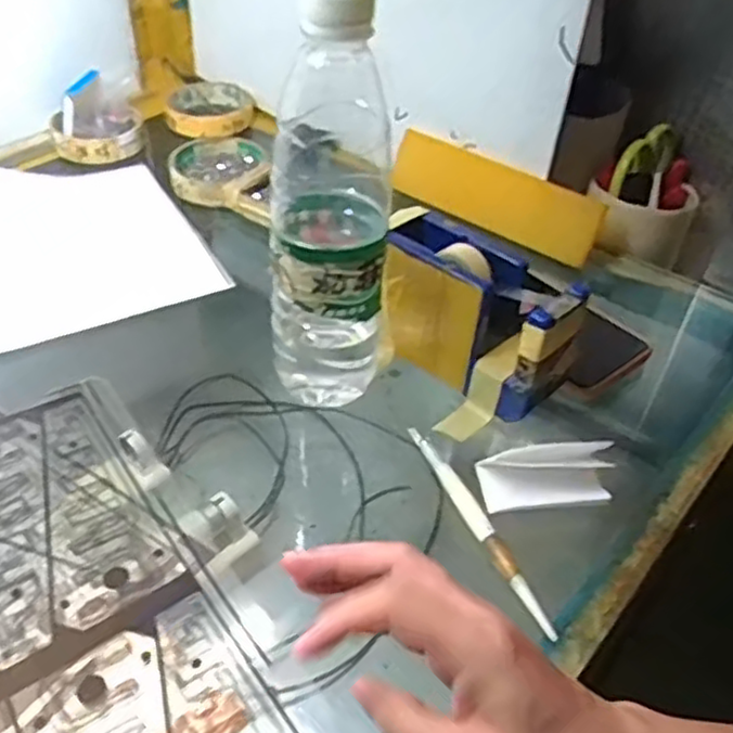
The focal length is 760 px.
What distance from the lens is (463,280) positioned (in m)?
0.440

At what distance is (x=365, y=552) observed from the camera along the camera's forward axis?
31.3cm

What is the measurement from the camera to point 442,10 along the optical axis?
0.602 metres

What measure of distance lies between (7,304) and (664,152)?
522mm

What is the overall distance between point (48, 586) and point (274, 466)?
0.305m

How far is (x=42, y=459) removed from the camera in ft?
1.382

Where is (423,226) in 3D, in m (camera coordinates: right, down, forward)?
(0.034, -0.085, 0.483)

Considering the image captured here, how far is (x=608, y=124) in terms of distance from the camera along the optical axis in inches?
26.19

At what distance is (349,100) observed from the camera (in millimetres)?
700

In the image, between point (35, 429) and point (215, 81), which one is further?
point (215, 81)

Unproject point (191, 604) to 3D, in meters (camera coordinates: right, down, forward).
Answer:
(-0.085, 0.115, 0.351)

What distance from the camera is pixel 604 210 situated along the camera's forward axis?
0.594m

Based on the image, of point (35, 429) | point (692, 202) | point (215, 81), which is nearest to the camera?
point (35, 429)

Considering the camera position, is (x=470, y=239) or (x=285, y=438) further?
(x=285, y=438)

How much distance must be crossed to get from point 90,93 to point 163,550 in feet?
1.673

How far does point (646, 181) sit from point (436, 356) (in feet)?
0.861

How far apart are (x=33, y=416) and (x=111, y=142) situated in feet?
1.148

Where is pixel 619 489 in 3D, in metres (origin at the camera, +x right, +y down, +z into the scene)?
(0.217, 0.109, 0.660)

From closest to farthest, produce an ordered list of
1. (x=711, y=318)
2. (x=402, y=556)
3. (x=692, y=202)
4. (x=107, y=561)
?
1. (x=402, y=556)
2. (x=107, y=561)
3. (x=711, y=318)
4. (x=692, y=202)

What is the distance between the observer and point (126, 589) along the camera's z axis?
35.9 cm

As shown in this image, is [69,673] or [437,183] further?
[437,183]

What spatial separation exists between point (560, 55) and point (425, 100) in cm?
13.1

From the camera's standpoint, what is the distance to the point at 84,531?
0.386 metres
